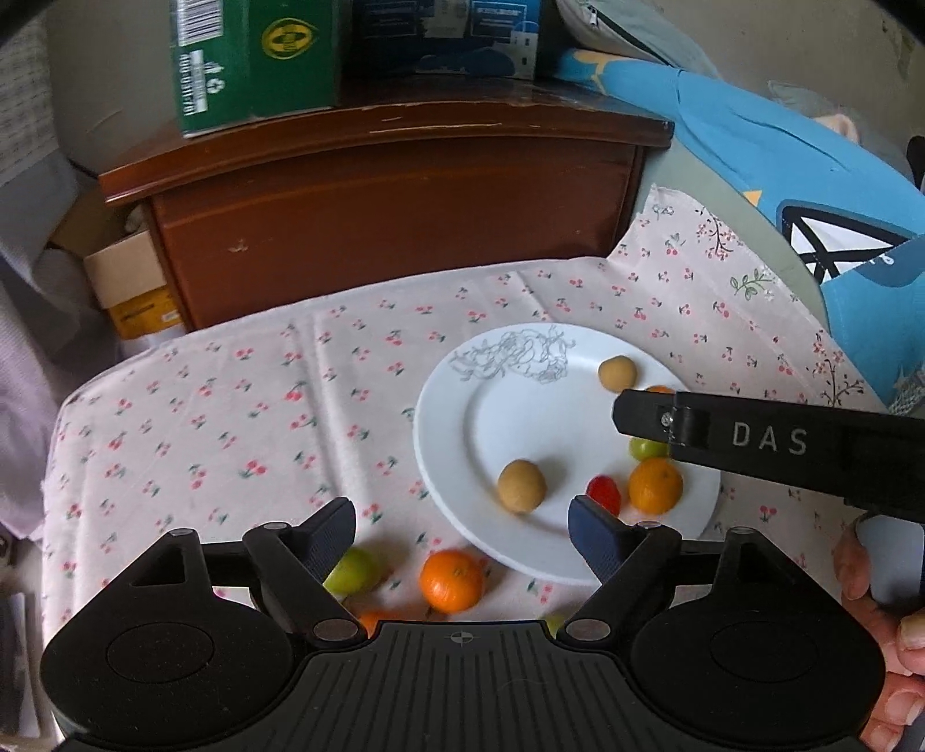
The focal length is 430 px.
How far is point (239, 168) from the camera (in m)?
0.236
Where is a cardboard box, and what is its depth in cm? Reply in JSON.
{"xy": [477, 37], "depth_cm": 38.3}
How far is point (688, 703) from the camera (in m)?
0.041
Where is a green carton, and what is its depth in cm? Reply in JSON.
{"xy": [248, 61], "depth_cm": 18.7}
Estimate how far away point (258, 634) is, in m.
0.056
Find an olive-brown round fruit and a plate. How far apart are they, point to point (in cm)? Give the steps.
Olive-brown round fruit: pixel (521, 484), depth ≈ 22.4 cm
Plate: pixel (515, 393), depth ≈ 29.6 cm
Gap across the image ≈ 5.0 cm
Depth gap = 29.6 - 22.4 = 7.2 cm
Straight-line distance = √(gap across the image² + depth gap²) = √(5.0² + 7.2²) = 8.8 cm
